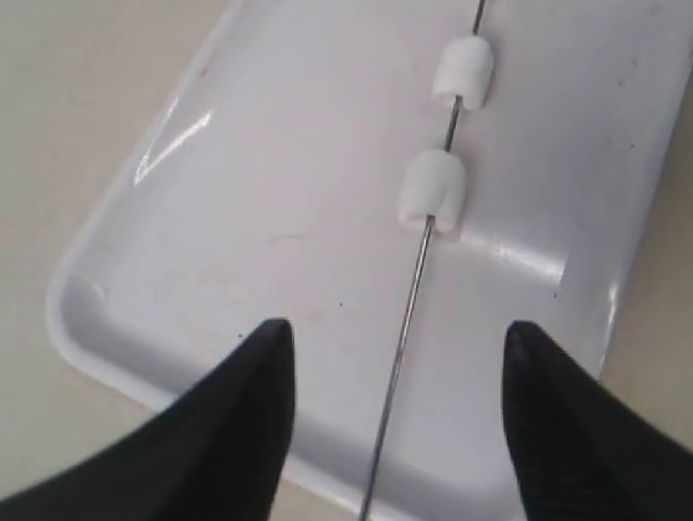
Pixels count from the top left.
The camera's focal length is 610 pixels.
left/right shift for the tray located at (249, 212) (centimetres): left 6
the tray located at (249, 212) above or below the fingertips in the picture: above
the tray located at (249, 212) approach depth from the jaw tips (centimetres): 12
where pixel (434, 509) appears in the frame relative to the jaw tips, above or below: below
